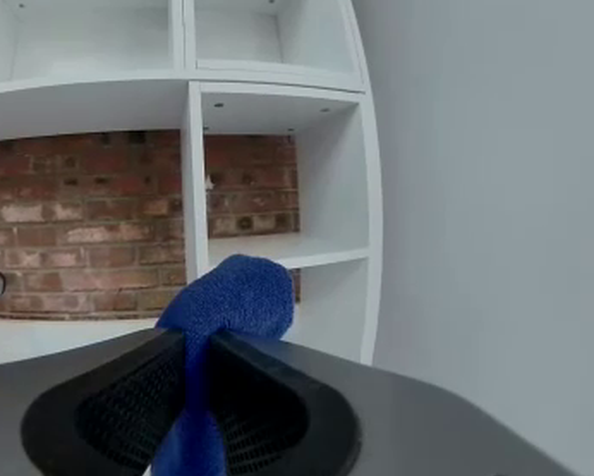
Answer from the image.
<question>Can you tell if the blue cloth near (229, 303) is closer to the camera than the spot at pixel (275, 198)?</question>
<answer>yes</answer>
